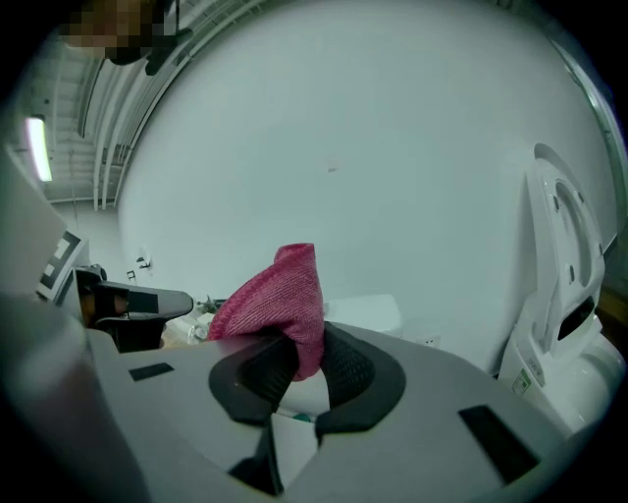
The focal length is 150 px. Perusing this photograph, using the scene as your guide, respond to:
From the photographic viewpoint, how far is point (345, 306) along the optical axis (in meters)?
0.314

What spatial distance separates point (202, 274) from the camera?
26.05 inches

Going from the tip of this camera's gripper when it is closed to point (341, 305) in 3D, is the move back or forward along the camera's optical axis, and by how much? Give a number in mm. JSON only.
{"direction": "forward", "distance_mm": 213}

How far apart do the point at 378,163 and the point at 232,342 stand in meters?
0.472

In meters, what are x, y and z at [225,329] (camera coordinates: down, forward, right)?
(0.048, 0.075, -0.053)

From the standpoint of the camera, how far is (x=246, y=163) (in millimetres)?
483

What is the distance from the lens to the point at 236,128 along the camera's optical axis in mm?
471

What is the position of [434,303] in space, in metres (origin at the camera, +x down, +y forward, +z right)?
(0.164, 0.367, 0.371)

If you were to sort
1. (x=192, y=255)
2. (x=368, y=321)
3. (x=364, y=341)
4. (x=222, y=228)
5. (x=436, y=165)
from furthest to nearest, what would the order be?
(x=192, y=255), (x=222, y=228), (x=436, y=165), (x=368, y=321), (x=364, y=341)

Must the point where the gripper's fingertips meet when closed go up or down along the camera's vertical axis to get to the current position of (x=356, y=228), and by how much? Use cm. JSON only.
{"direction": "up", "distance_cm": 11.4}

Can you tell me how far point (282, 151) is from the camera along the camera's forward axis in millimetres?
436

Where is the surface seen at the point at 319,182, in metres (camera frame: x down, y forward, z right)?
(-0.202, 0.420, 0.018)

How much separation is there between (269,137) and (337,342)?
0.605 metres

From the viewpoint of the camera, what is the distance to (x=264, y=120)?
43.3 centimetres

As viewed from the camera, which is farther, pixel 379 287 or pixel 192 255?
pixel 192 255

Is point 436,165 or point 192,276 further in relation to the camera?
point 192,276

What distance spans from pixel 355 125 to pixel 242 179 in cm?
43.0

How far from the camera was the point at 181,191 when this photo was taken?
2.104 feet

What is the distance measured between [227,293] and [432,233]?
81.7cm

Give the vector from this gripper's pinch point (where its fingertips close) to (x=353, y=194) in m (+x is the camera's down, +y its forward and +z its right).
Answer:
(-0.211, 0.291, 0.121)

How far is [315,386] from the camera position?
0.393 m

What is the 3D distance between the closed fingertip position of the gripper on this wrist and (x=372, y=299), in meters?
0.272

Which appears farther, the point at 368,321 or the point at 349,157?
the point at 349,157

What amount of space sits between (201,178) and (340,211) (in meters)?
0.677

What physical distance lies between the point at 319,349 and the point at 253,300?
0.056m

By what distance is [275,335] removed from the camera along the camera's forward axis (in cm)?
8.0

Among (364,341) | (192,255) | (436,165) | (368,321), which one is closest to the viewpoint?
(364,341)
